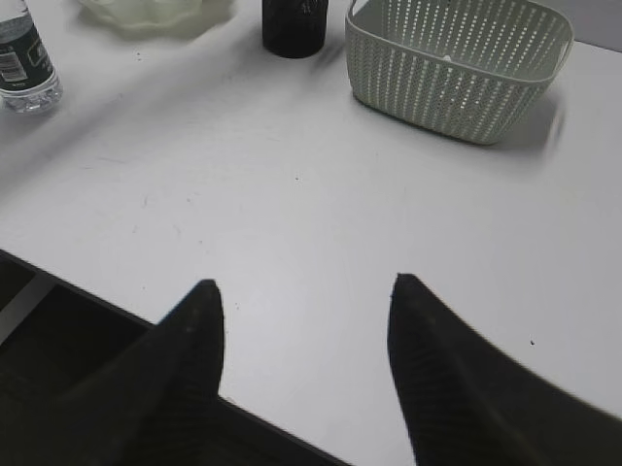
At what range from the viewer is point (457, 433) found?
2.99 inches

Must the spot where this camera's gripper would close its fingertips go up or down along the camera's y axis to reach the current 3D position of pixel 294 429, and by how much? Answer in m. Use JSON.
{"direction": "down", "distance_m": 0.110}

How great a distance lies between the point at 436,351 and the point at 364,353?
259 millimetres

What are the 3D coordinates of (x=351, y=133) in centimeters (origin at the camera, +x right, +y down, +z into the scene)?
(3.8, -8.2, 47.9)

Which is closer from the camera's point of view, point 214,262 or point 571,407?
point 571,407

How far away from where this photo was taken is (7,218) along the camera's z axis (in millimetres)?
401

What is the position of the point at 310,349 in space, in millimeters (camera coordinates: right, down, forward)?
(-2, 95, 335)

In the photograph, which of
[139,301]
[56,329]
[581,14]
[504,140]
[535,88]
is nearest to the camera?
[139,301]

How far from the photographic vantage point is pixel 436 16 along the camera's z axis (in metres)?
0.524

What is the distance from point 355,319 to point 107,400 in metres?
0.291

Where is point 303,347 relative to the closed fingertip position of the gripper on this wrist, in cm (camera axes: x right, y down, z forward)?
(-0.6, 6.8, 21.5)

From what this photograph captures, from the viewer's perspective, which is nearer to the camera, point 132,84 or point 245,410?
point 245,410

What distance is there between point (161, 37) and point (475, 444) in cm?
59.4

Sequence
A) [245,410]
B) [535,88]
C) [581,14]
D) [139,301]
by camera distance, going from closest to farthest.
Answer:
[245,410] < [139,301] < [535,88] < [581,14]

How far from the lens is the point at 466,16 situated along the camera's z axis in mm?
511

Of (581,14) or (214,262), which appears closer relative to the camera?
(214,262)

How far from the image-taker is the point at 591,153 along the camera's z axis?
468mm

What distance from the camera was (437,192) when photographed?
0.431 metres

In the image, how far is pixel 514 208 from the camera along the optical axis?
0.422 m

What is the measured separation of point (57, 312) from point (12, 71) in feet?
2.593

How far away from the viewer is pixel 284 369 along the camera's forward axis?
32.6 centimetres

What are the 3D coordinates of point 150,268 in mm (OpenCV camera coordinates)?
(-127, 42, 374)

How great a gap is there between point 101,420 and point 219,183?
37.4 centimetres

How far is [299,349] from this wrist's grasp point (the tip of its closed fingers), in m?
0.226

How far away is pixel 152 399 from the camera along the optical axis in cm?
7.1

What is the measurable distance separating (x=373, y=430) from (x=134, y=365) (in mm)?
259

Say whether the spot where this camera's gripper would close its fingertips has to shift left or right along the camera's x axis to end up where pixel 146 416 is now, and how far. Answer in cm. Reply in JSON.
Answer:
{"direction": "left", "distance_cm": 2.2}
